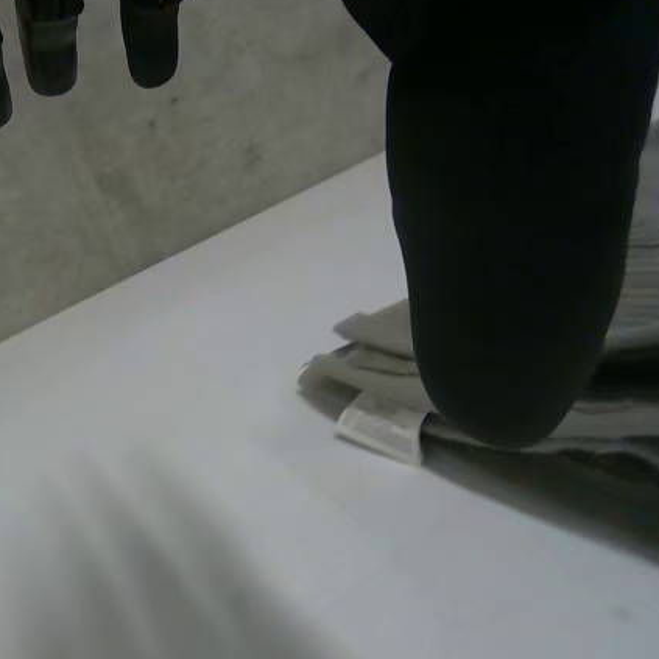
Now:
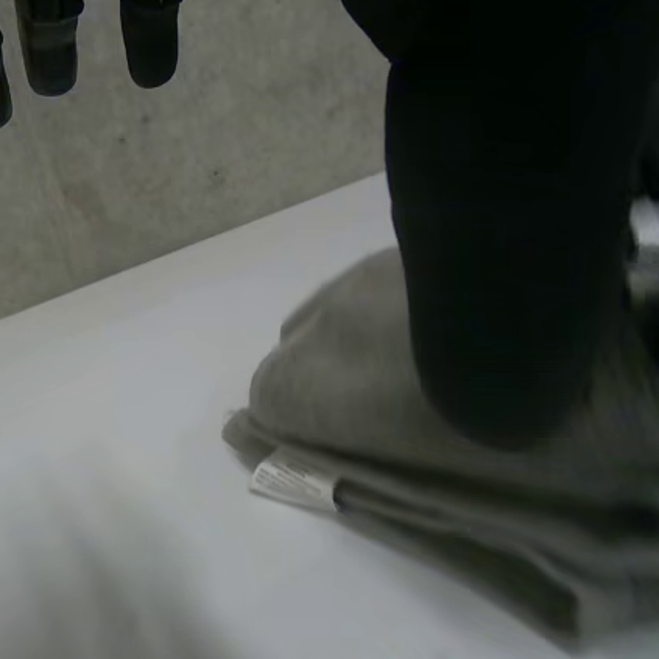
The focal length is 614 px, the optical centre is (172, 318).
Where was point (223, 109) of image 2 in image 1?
[251, 83]
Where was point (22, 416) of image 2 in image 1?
[85, 405]
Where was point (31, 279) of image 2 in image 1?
[74, 275]
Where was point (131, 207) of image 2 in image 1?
[168, 193]
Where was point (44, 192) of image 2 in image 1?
[78, 185]
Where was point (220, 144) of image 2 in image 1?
[252, 119]
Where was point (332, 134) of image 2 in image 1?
[366, 98]
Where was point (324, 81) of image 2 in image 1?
[353, 44]
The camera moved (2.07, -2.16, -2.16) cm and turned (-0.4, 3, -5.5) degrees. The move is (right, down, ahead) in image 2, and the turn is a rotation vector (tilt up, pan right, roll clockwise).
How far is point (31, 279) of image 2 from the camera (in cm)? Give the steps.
Same point in image 1: (74, 275)
Lens distortion: small
Without the rotation = (74, 275) rotated by (0.4, -3, 5.5) degrees = (46, 259)
Parallax in y = 259 - 279 = -20 px
Pixels from centre = 259 - 318 = -59 px
Depth = (focal length * move down - pixels from centre * move ahead) / parallax = (614 * (-2.16) - (-59) * (-2.16)) / (-20) = (-1326.24 - 127.44) / (-20) = -1453.68 / (-20) = 72.7 cm
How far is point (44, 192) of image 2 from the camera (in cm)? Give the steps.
Same point in image 1: (78, 185)
Lens distortion: small
Without the rotation = (78, 185) rotated by (0.4, -3, 5.5) degrees = (58, 169)
Parallax in y = 169 - 192 = -23 px
Pixels from centre = 169 - 318 = -149 px
Depth = (focal length * move down - pixels from centre * move ahead) / parallax = (614 * (-2.16) - (-149) * (-2.16)) / (-23) = (-1326.24 - 321.84) / (-23) = -1648.08 / (-23) = 71.7 cm
